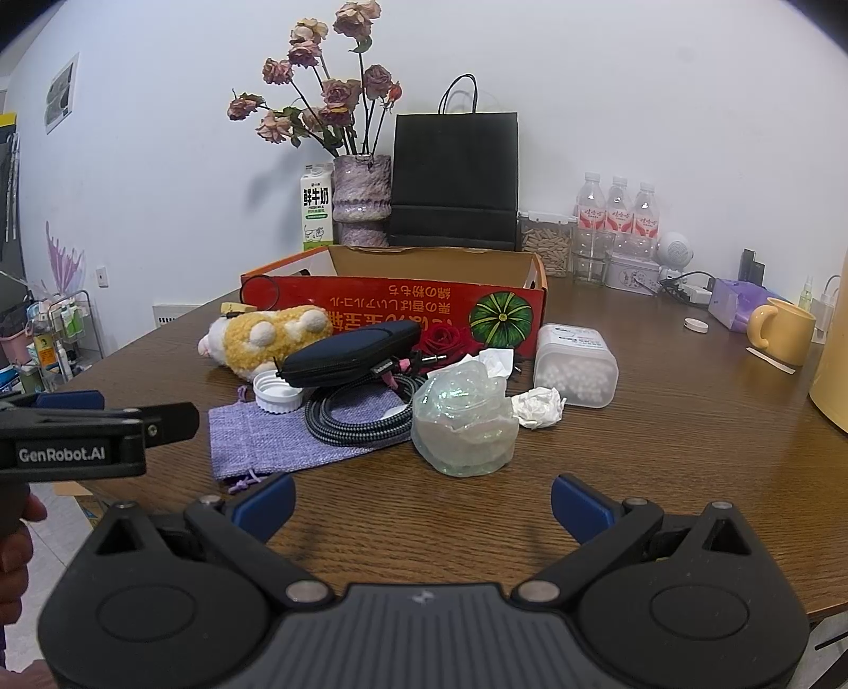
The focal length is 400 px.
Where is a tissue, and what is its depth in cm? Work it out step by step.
Pixel: (540, 407)
Edge pixels: (532, 389), (547, 427)
Span in pixels = √((547 − 532)² + (427 − 389)²) = 41 px
Real span ≈ 2.9 cm
Depth = focal length × real span ÷ span in pixels = 400 × 2.9 ÷ 41 = 28.3 cm
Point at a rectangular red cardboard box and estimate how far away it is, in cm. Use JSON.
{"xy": [490, 292], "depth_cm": 35.1}
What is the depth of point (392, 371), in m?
0.304
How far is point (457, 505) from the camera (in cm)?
20.9
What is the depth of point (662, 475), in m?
0.223
